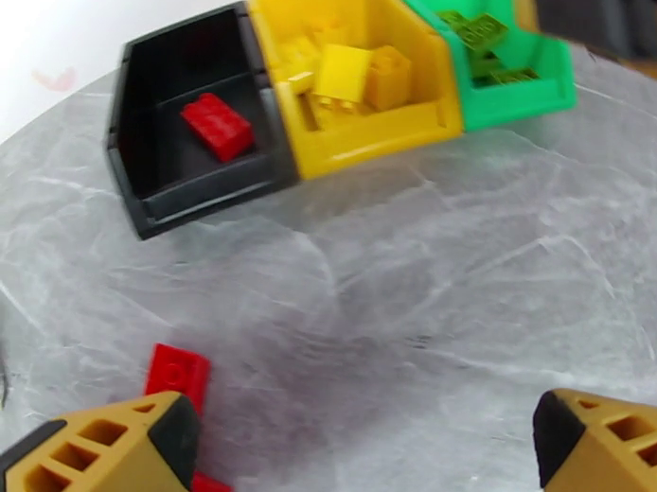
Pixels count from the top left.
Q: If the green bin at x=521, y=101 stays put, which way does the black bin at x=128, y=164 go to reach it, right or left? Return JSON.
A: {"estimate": "right"}
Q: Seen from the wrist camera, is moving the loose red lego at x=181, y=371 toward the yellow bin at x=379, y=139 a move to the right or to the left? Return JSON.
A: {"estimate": "right"}
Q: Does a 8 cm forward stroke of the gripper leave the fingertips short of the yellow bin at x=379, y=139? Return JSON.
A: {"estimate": true}
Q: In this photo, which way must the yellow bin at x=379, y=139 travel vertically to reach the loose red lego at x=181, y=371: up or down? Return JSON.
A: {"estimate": "down"}
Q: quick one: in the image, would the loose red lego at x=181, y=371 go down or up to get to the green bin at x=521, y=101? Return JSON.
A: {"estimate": "up"}
